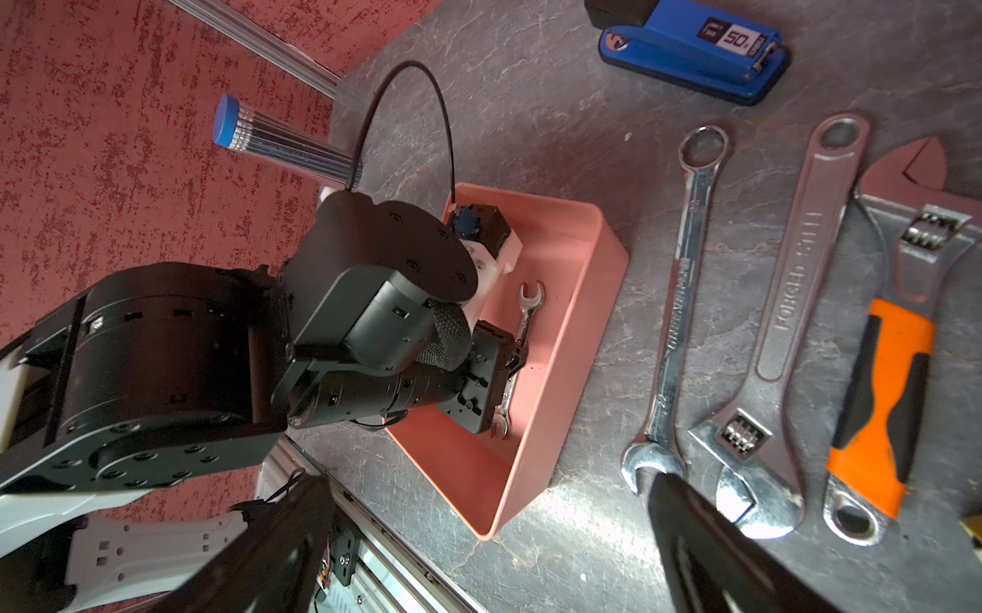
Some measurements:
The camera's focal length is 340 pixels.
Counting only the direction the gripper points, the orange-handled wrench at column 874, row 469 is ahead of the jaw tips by 6.2 cm.
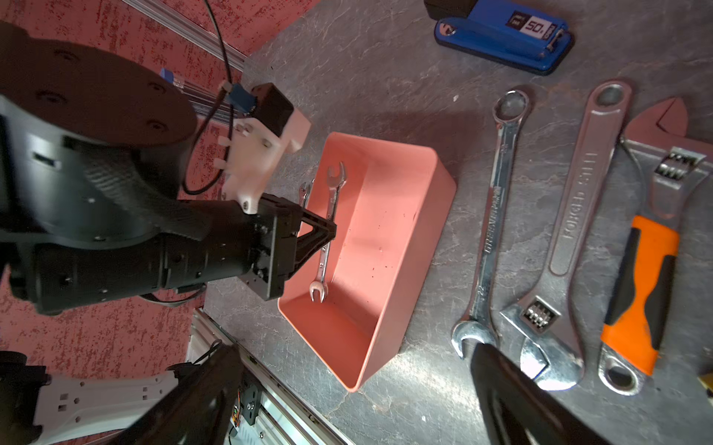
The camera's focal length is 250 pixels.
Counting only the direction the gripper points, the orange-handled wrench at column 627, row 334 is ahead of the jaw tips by 6.6 cm.
